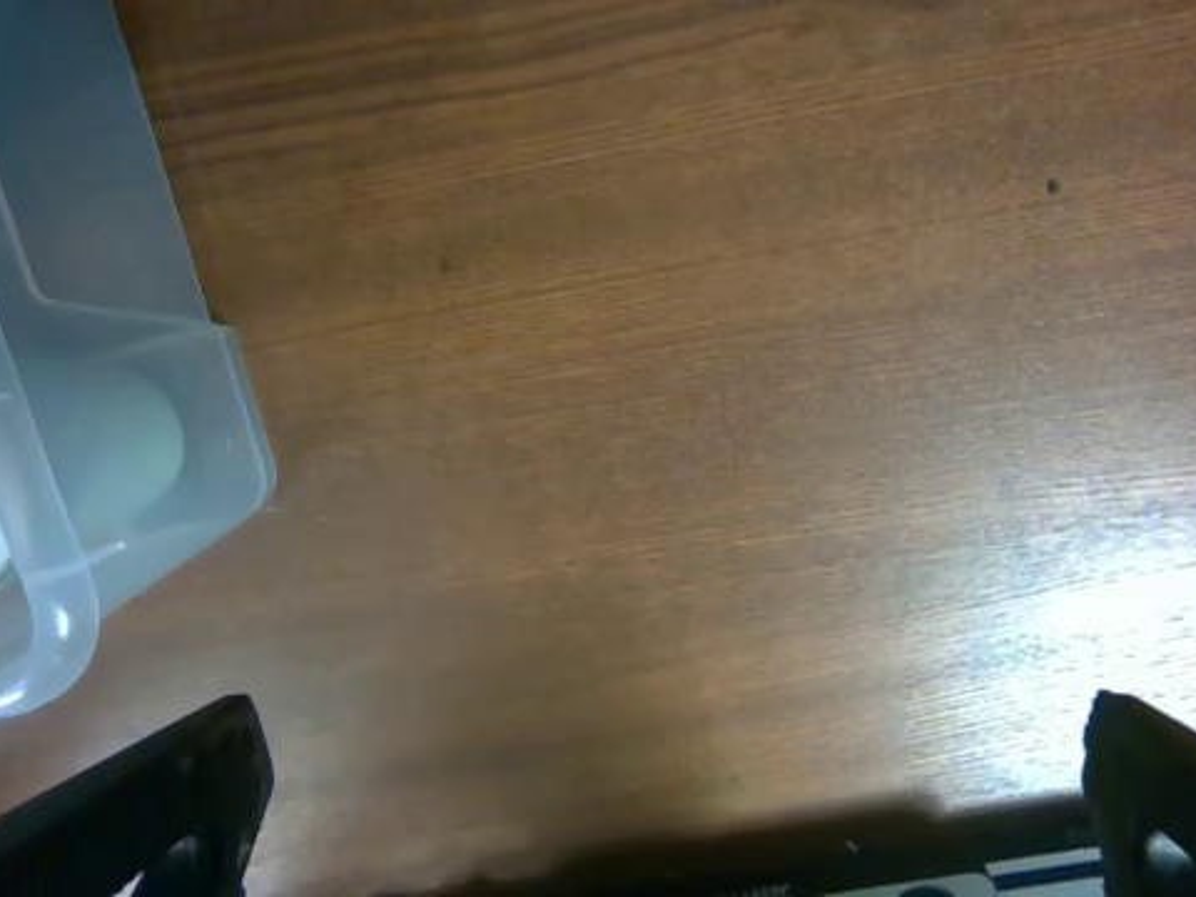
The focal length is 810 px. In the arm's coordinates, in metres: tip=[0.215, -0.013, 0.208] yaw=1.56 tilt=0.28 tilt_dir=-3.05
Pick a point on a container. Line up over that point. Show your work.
Container: pixel (93, 370)
Going straight down, the gripper lands at: (678, 453)
Gap right in the picture ≈ -0.202 m
Gap up in the picture ≈ 0.033 m
Picture right, in the arm's axes = (cos(yaw), sin(yaw)) = (cos(1.56), sin(1.56)) = (0.011, 1.000)
Picture up, in the arm's axes = (-sin(yaw), cos(yaw)) = (-1.000, 0.011)
Move = gap right · picture right + gap up · picture up = -0.202 · (0.011, 1.000) + 0.033 · (-1.000, 0.011) = (-0.035, -0.202) m
New position = tip + move = (0.215, -0.013) + (-0.035, -0.202) = (0.180, -0.215) m
Distance to move = √((-0.035)² + (-0.202)²) = 0.205 m
Lined up to begin with (within 0.02 m)? 0.205 ≥ 0.02, so no
